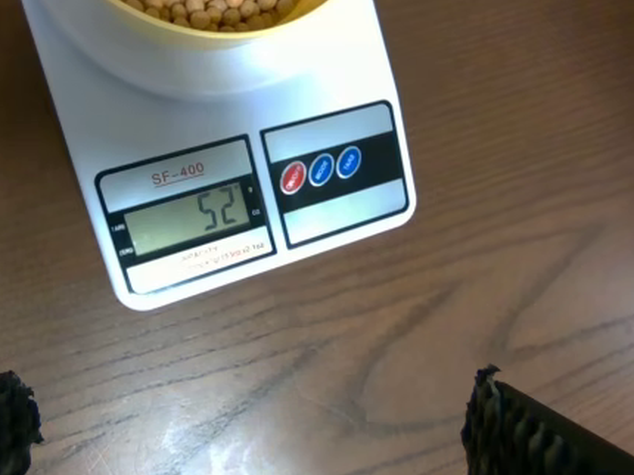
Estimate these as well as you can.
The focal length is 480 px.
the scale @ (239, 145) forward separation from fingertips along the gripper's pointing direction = 5.3 inches
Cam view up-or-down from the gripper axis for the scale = up
